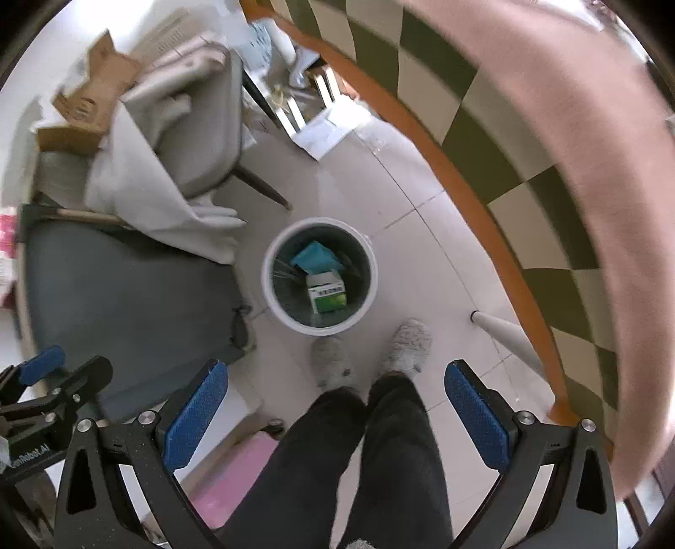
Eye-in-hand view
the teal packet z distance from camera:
63.1 cm
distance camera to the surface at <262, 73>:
59.3 cm
